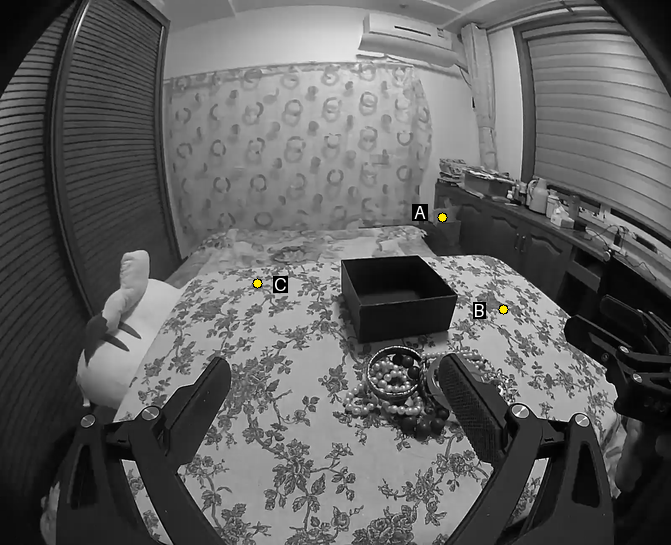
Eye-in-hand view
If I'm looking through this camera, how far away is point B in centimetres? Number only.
36.1
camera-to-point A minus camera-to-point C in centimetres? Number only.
147.4
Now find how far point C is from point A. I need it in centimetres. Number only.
187.0
